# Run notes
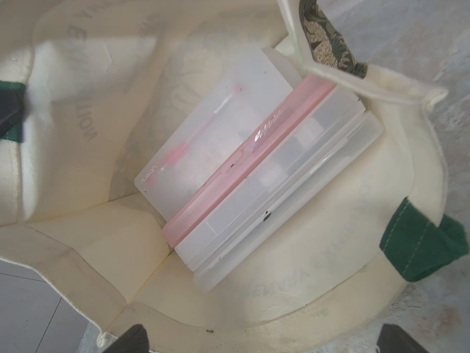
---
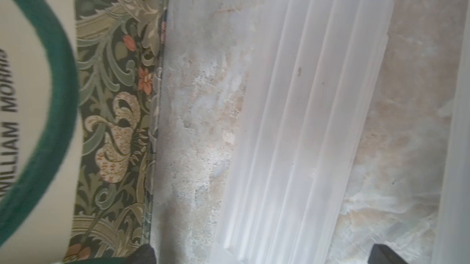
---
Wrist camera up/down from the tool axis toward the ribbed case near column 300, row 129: up
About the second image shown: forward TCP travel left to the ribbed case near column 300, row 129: 3 inches
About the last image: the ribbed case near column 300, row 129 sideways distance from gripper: right 1 inch
